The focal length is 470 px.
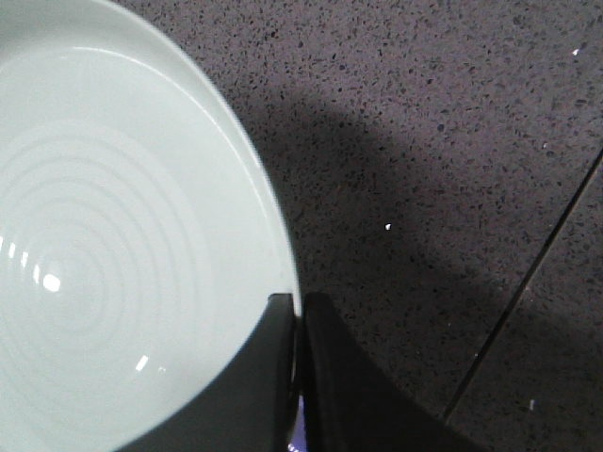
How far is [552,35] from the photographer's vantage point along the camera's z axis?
20.5 cm

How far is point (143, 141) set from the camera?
14.4cm

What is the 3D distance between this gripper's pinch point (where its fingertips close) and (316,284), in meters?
0.108

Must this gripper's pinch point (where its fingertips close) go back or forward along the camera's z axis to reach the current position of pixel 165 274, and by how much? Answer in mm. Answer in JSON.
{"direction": "forward", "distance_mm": 24}

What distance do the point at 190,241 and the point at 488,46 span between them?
163 millimetres

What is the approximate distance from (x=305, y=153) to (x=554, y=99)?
115 mm

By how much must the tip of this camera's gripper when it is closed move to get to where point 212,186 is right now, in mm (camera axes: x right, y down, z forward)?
(-27, -37, 18)

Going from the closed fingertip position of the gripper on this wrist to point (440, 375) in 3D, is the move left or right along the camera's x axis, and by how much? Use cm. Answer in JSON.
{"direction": "right", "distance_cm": 6.0}

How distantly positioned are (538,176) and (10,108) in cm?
20.5

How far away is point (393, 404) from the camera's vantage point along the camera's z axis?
7.0 cm

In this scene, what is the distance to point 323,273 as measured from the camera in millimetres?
227

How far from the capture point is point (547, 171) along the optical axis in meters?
0.200

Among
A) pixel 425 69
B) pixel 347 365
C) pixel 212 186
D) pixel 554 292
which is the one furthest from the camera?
pixel 425 69

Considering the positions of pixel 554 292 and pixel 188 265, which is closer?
pixel 188 265

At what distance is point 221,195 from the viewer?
137 millimetres

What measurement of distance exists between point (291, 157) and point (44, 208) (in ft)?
0.396

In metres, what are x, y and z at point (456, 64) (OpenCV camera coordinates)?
(0.072, -0.068, 0.218)

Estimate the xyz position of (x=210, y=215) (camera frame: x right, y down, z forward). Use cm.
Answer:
(-2.7, 0.1, 13.9)

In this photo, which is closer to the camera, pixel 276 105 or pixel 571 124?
pixel 571 124

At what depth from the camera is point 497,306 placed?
20.0 centimetres

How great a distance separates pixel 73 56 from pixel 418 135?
0.484 ft

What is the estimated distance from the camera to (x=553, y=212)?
0.198m

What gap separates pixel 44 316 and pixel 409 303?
14.6 cm

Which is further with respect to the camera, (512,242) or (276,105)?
(276,105)

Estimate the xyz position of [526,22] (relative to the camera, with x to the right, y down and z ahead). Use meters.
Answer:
(0.100, -0.085, 0.210)

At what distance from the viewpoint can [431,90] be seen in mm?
221

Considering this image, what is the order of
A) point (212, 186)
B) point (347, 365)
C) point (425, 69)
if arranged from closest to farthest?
1. point (347, 365)
2. point (212, 186)
3. point (425, 69)
